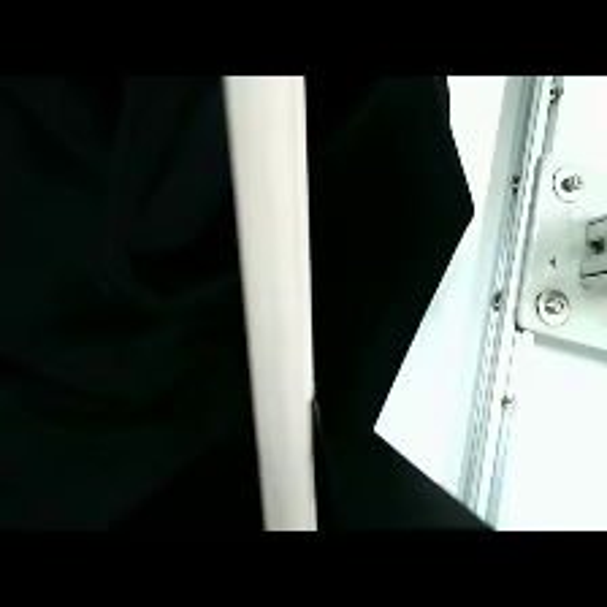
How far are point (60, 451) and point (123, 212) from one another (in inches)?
4.17

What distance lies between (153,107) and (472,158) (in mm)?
181

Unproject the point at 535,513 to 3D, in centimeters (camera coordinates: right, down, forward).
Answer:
(13.4, 10.6, 34.6)

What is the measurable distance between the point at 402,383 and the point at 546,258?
104mm

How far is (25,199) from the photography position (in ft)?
0.91

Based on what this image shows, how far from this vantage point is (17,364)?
0.27 m

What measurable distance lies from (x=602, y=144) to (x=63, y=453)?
0.33 m

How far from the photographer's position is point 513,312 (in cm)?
34.8

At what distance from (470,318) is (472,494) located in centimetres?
9.3

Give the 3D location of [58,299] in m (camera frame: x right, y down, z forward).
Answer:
(-0.095, -0.006, 0.275)

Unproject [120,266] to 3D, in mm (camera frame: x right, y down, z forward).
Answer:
(-69, -20, 277)

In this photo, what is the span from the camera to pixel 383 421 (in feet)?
1.09

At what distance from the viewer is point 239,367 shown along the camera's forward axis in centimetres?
29.2

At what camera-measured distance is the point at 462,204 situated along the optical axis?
31.0cm

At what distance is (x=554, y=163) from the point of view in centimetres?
36.3

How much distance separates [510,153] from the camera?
1.212ft

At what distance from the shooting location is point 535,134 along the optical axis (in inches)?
14.63

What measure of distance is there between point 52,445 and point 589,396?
28.2 centimetres
